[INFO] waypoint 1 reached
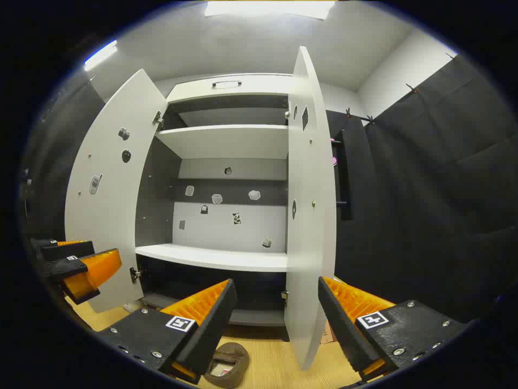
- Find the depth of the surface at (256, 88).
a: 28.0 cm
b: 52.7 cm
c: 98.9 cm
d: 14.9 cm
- b
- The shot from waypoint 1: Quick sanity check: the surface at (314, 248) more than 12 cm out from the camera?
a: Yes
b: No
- a
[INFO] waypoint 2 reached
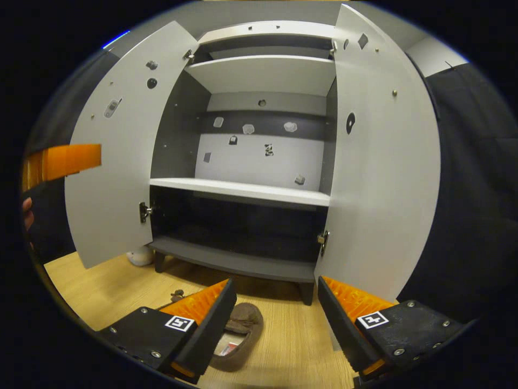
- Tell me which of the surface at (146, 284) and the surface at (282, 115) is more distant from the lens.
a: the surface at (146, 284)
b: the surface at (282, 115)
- b
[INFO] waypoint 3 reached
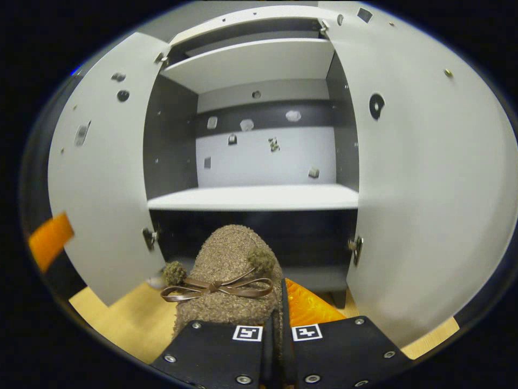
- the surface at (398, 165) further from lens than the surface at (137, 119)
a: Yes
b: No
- b
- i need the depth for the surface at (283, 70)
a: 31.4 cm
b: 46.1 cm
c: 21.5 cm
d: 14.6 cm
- b
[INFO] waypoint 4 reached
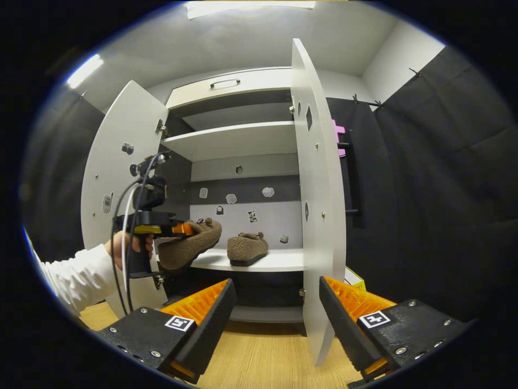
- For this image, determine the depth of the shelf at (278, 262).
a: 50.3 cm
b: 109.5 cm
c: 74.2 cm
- a
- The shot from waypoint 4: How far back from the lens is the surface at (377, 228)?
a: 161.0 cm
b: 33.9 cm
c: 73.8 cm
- c
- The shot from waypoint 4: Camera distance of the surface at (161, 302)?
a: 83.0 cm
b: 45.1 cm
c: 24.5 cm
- b
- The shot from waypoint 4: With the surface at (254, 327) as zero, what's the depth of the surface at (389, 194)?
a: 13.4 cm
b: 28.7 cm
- b
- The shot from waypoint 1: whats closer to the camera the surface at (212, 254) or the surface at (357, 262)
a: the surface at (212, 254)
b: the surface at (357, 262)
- a
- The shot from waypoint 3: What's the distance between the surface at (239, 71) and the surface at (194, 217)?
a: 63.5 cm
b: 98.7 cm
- a
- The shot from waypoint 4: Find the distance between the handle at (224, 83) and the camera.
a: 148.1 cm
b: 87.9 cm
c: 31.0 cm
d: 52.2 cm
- d
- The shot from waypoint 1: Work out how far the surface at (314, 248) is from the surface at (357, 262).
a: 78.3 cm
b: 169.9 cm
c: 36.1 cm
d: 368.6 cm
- a
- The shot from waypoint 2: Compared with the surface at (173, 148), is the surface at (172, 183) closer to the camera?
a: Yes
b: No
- a
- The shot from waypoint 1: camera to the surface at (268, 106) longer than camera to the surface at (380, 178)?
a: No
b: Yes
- a
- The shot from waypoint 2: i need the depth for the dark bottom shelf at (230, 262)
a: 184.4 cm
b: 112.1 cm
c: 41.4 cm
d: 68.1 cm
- c
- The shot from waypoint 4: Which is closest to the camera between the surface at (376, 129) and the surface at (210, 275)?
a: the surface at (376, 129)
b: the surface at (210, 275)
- b
